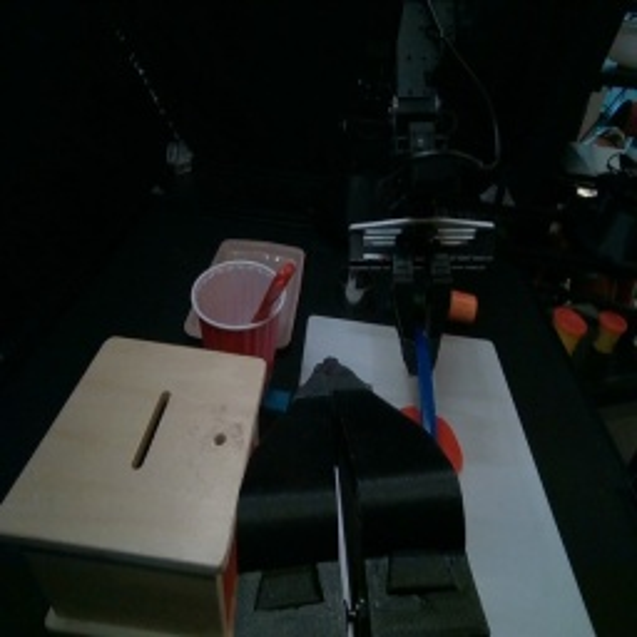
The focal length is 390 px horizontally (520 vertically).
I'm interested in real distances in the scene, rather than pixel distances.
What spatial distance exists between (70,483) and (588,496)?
19.27 inches

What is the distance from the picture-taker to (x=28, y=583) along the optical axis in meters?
0.325

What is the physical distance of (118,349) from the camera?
35.5 cm

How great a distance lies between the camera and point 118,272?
1.962 ft

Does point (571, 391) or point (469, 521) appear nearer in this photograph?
point (469, 521)

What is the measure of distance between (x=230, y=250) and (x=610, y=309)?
0.817m

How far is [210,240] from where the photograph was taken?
673 mm

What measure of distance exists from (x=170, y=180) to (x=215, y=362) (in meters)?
0.544

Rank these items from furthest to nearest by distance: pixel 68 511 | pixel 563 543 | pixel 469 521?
pixel 563 543 → pixel 68 511 → pixel 469 521

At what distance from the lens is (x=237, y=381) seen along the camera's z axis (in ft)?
1.138

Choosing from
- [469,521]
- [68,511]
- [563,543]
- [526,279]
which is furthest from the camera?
[526,279]

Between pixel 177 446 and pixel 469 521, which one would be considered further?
pixel 177 446

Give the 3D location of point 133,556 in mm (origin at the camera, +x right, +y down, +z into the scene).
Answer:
(-120, 113, 247)

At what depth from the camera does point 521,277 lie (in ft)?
2.210

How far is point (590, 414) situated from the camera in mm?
490

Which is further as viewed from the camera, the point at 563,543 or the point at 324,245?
the point at 324,245

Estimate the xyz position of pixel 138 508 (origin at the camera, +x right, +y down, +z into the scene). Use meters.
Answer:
(-0.124, 0.096, 0.265)

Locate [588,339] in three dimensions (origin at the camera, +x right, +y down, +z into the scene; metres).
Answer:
(0.560, 0.028, 0.806)

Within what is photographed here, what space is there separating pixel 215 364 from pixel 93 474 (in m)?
0.118

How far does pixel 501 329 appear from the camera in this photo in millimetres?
580

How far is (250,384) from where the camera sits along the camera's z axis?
347 mm

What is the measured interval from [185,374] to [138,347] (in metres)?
0.054

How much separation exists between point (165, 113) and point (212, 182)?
5.57 inches
